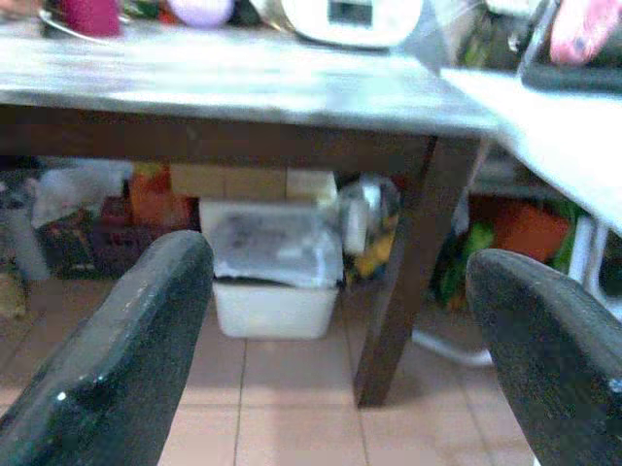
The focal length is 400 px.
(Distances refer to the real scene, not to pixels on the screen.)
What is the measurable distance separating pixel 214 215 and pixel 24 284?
602 millimetres

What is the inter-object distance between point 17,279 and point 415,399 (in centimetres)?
109.3

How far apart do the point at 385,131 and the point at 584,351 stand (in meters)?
0.454

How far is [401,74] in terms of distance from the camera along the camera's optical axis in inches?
25.13

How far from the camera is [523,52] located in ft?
2.642

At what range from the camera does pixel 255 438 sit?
33.88 inches

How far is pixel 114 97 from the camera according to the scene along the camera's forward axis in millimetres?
436

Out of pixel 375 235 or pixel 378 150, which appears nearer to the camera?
pixel 378 150

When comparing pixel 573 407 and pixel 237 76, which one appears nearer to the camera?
pixel 573 407

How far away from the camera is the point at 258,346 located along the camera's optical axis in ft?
3.406

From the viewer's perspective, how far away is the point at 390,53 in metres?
0.765

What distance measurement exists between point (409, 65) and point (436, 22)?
1.573 feet

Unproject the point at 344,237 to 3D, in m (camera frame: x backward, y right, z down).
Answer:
(-1.056, 0.082, 0.017)

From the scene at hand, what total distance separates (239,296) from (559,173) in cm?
70.7

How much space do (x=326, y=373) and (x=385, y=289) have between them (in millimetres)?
372

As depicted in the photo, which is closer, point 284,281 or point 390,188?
point 284,281

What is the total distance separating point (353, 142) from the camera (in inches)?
19.66

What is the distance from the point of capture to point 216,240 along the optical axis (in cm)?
96.8

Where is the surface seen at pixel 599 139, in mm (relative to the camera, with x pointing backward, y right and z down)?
(-462, 336, -108)

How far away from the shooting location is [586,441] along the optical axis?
0.062 metres

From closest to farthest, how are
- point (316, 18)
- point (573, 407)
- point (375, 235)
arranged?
1. point (573, 407)
2. point (316, 18)
3. point (375, 235)

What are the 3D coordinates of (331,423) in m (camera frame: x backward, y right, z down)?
(-0.898, 0.042, 0.440)

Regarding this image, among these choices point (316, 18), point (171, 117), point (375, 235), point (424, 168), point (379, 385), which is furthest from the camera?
point (375, 235)
